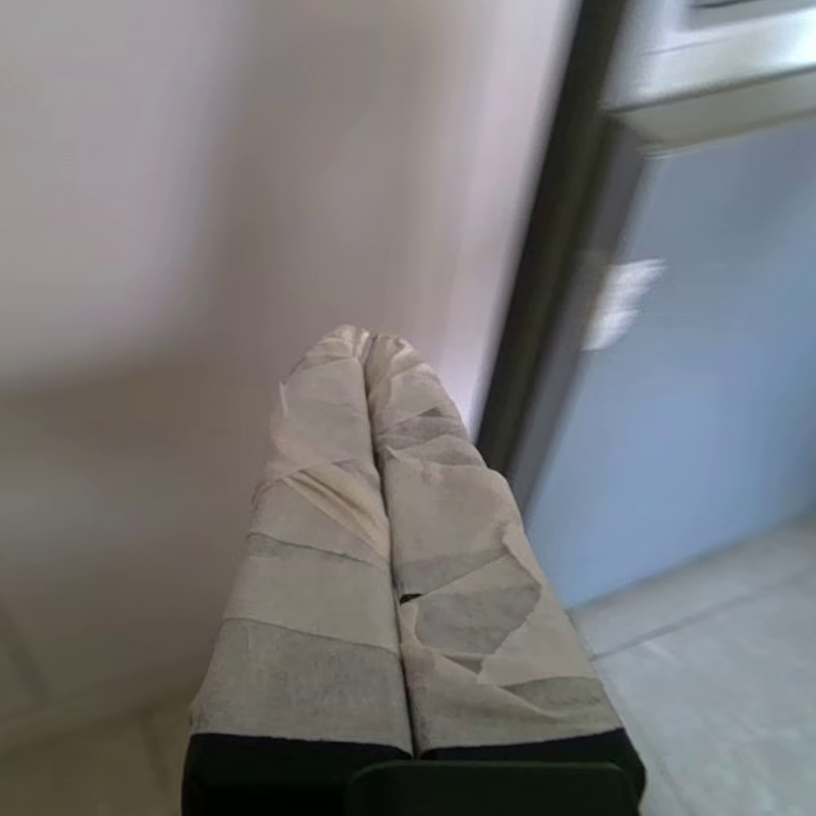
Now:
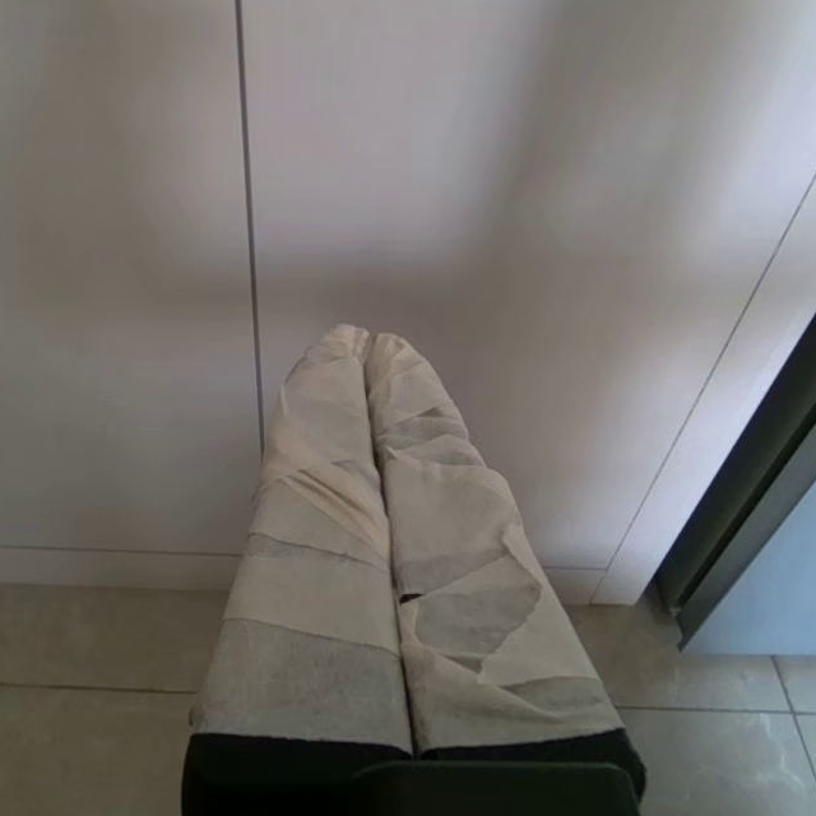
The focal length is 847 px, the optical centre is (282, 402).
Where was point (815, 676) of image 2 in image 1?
[600, 615]
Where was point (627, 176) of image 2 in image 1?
[278, 242]
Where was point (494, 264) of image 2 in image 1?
[174, 360]
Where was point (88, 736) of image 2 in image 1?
out of view
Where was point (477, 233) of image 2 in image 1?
[144, 336]
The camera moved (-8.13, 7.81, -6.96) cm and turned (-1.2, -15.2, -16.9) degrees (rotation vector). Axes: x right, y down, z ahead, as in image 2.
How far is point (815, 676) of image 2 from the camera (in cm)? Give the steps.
Same point in image 1: (600, 615)
Lens distortion: too large to triangulate
Estimated depth ~ 116.3 cm
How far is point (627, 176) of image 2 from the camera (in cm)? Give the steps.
Same point in image 1: (278, 242)
Lens distortion: small
Without the rotation = (278, 242) rotated by (1.2, 15.2, 16.9) degrees = (558, 257)
Parallax in y = 257 - 176 = 81 px
Pixels from centre = 257 - 402 = -145 px
Depth = (focal length * move down - pixels from centre * move ahead) / parallax = (847 * 7.81 - (-145) * (-6.96)) / 81 = (6615.07 - 1009.2) / 81 = 5605.87 / 81 = 69.2 cm
